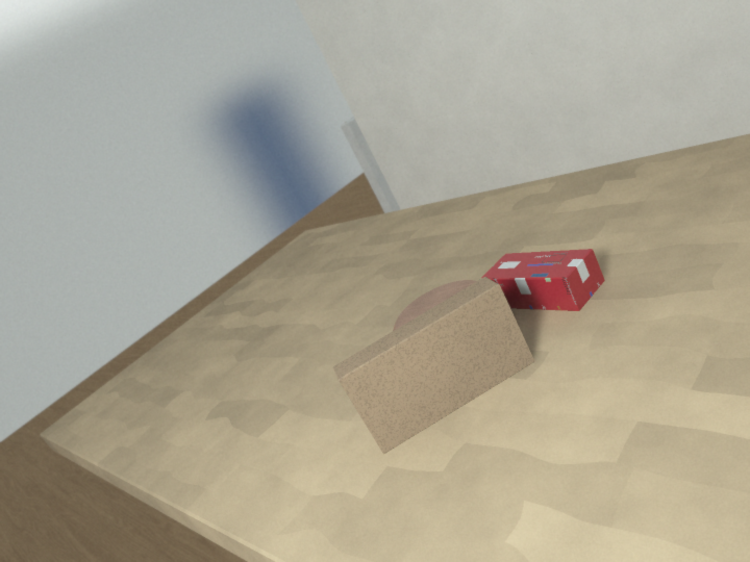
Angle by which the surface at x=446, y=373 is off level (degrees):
90
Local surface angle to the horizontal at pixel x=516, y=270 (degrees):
0
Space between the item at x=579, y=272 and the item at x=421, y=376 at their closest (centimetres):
4.9
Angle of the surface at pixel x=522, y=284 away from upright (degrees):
1
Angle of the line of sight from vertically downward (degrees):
71
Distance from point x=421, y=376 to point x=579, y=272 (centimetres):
14.4
